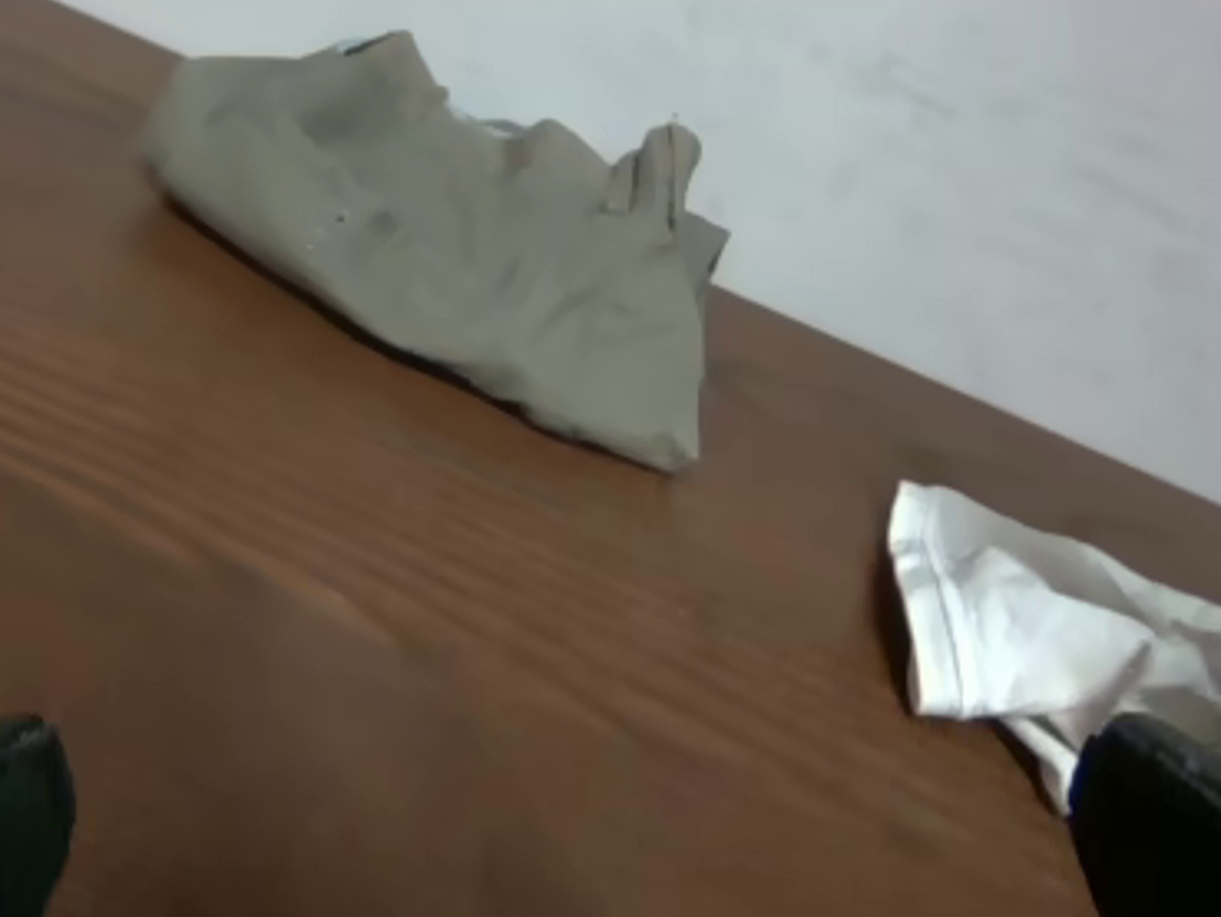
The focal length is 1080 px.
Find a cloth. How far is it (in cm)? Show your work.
Position in the image: (511, 253)
Opposite edges: (152, 113), (701, 309)
Apparent span = sqrt((701 - 152)**2 + (309 - 113)**2) = 583 px
Real span ~ 25.1 cm
Distance from the camera = focal length * real span / apparent span = 1080 * 25.1 / 583 = 46.5 cm
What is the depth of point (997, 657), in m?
0.38
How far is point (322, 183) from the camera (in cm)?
43.9
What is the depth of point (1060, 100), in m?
0.56
